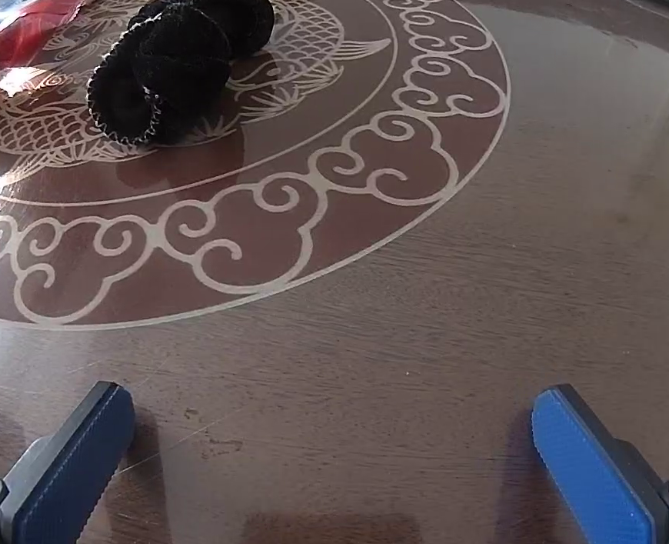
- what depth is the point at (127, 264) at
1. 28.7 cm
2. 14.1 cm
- 2
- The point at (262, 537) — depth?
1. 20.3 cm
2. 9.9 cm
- 2
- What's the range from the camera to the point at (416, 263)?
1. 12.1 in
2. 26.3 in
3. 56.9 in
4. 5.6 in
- 4
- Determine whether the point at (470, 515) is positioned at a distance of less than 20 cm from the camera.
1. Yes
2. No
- 1
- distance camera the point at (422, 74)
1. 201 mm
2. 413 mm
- 1
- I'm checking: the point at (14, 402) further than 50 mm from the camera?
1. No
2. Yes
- 2
